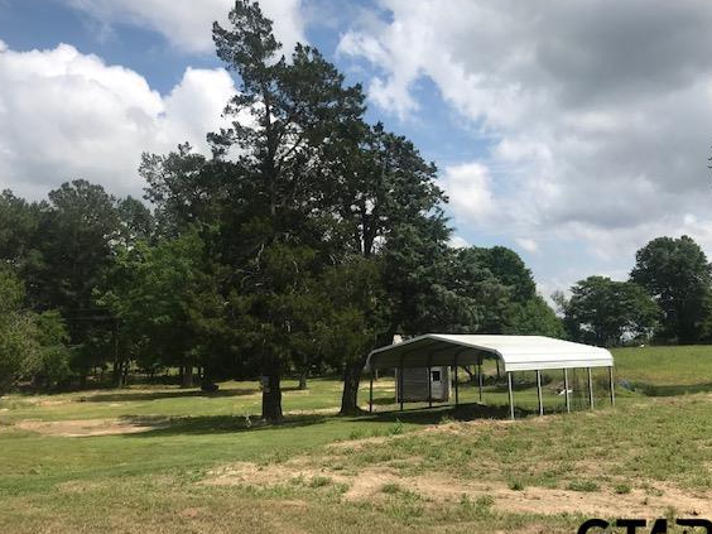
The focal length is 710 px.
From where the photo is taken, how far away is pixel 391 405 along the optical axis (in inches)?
1428

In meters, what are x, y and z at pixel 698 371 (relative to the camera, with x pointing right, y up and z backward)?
(22.50, -6.88, -46.31)

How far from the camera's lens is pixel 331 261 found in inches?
1168

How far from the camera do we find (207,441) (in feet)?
70.3

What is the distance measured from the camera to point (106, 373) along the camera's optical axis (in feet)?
256

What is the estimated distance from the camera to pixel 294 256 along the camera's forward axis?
26.7 m

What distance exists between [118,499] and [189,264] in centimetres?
4806

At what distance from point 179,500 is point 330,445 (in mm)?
7789

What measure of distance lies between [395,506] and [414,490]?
156cm

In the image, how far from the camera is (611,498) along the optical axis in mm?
10413

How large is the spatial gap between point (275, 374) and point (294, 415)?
13.7 ft

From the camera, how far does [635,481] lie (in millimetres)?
11761

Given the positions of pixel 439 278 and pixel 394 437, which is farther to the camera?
pixel 439 278

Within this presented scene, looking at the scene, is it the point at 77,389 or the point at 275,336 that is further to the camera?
the point at 77,389

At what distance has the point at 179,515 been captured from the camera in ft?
30.4

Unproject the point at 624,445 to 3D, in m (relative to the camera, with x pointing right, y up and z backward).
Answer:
(6.15, -4.08, -16.24)

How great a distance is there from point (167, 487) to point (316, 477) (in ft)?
8.39

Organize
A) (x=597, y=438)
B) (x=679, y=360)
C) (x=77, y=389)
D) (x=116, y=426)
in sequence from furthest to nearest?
(x=77, y=389)
(x=679, y=360)
(x=116, y=426)
(x=597, y=438)

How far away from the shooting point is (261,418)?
2919 cm

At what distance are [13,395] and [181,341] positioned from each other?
14546mm

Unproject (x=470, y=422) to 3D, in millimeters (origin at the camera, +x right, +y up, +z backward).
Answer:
(3680, -4996, -22919)

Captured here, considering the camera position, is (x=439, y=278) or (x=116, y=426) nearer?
(x=116, y=426)

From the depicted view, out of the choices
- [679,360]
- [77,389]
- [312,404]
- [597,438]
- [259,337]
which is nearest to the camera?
[597,438]
